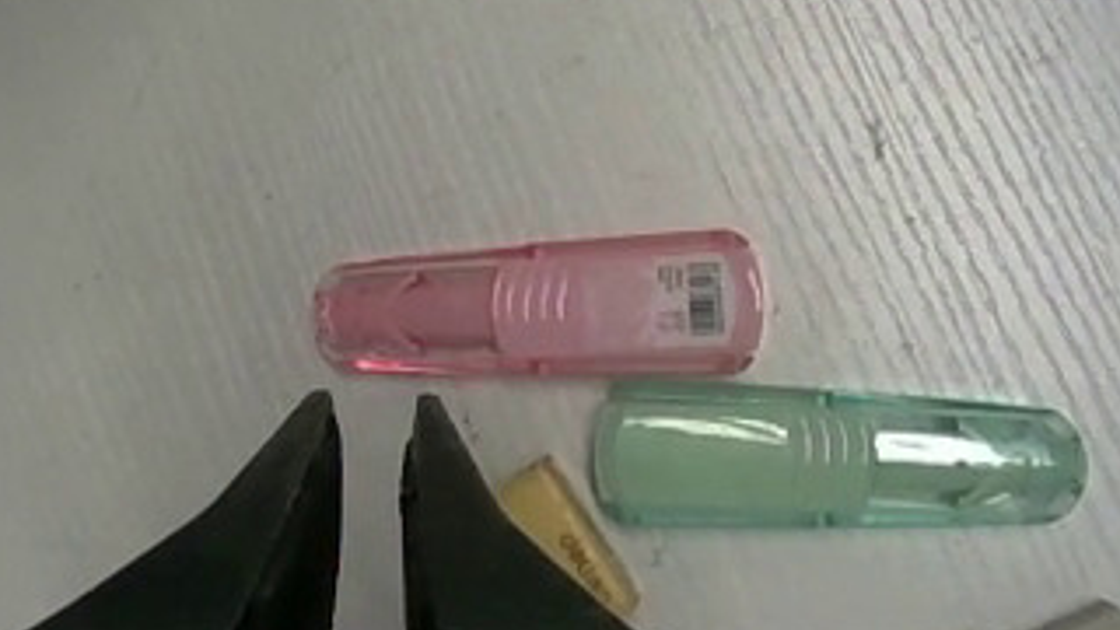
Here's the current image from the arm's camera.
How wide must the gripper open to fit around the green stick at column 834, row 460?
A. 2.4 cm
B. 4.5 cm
A. 2.4 cm
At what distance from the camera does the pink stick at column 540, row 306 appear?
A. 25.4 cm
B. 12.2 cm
A. 25.4 cm
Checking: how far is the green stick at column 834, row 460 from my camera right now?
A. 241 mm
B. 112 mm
A. 241 mm
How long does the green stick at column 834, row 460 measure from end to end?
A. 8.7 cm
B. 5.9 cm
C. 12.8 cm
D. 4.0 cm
A. 8.7 cm
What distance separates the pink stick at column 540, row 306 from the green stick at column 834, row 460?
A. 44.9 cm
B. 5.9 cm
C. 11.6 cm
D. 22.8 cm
B. 5.9 cm
